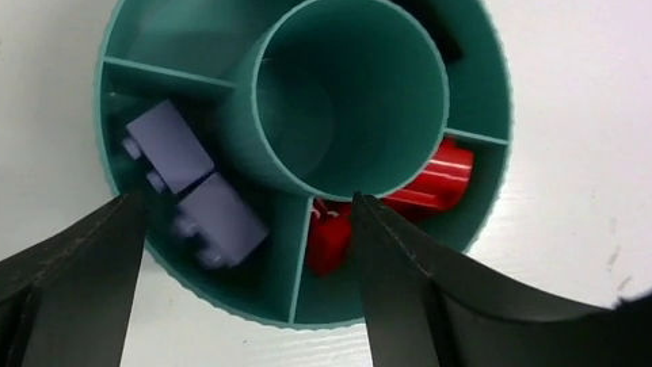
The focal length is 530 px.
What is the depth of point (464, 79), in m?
0.214
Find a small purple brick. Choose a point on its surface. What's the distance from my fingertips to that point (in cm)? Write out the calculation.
Where the fingertips would meet: at (245, 206), depth ~ 14.9 cm
Small purple brick: at (163, 136), depth ~ 19.5 cm
Ahead = object depth - fingertip depth = 19.5 - 14.9 = 4.6 cm
Right of the fingertips ~ -3.2 cm
Down from the fingertips ~ -2.0 cm
Distance = sqrt(ahead**2 + right**2 + down**2) = sqrt(4.6**2 + (-3.2)**2 + (-2.0)**2) = 5.9 cm
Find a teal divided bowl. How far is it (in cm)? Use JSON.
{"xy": [316, 88], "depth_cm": 24.6}
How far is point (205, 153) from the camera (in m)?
0.199
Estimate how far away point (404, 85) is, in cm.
18.0
